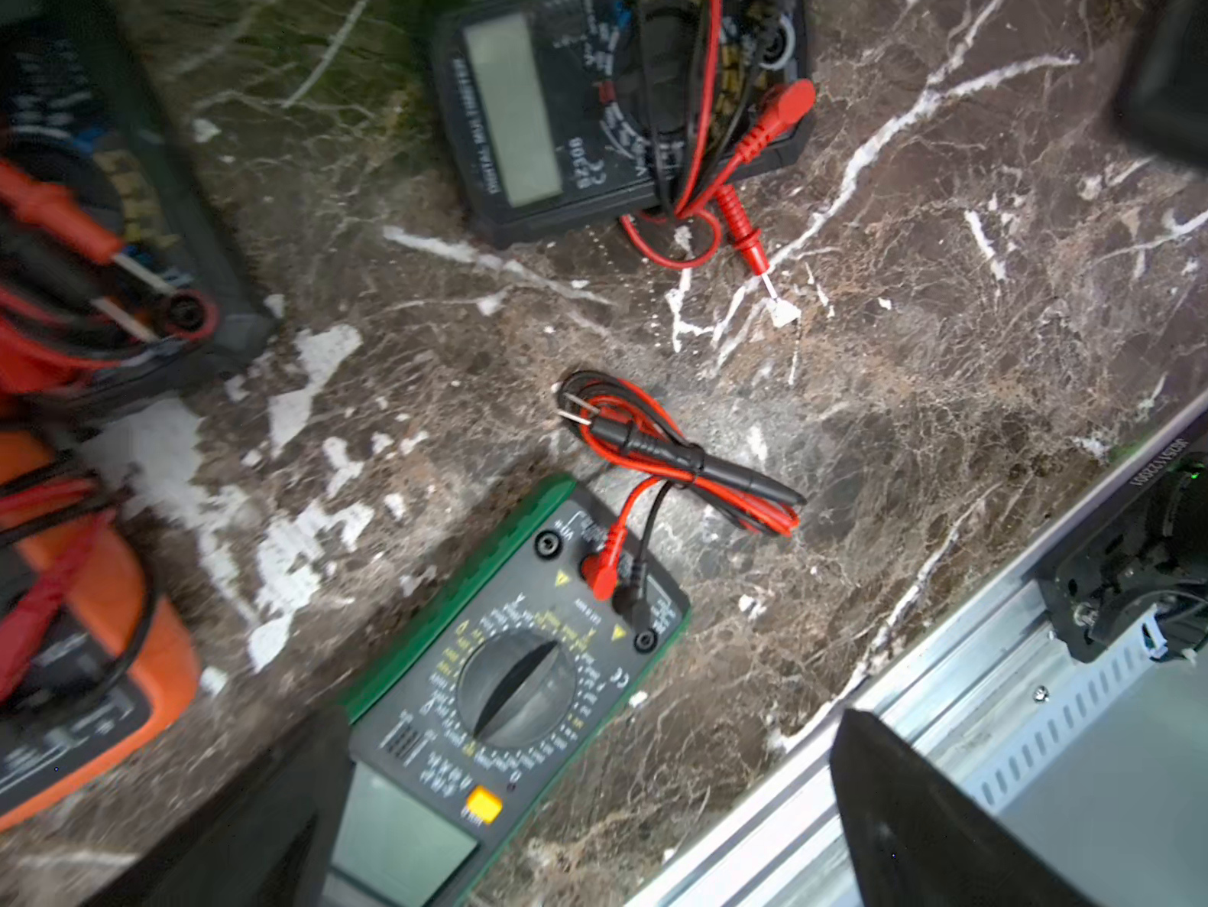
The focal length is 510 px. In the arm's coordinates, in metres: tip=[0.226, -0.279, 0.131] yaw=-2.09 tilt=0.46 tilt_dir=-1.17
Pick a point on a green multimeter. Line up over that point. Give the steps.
Green multimeter: pixel (507, 688)
Spot straight below the gripper: (515, 570)
Error right in the picture ~ -0.003 m
Error up in the picture ~ -0.041 m
Picture right, in the arm's axes = (cos(yaw), sin(yaw)) = (cos(-2.09), sin(-2.09)) = (-0.496, -0.868)
Picture up, in the arm's axes = (-sin(yaw), cos(yaw)) = (0.868, -0.496)
Move = error right * picture right + error up * picture up = -0.003 * (-0.496, -0.868) + (-0.041) * (0.868, -0.496) = (-0.034, 0.023) m
New position = tip + move = (0.226, -0.279) + (-0.034, 0.023) = (0.192, -0.256) m
Length of the move = sqrt((-0.034)**2 + 0.023**2) = 0.041 m
Already lined up (within 0.02 m)? 0.041 >= 0.02, so no
